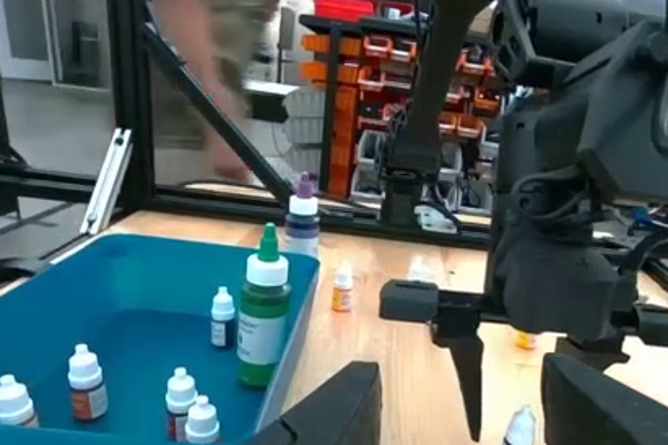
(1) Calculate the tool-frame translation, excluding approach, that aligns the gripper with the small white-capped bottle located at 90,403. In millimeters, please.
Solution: Left 208 millimeters; down 124 millimeters.
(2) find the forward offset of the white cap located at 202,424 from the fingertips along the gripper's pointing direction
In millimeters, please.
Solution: About 127 millimeters.
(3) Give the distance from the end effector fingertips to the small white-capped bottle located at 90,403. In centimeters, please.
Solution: About 29.9 centimeters.
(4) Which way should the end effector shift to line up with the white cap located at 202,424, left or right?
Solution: Left.
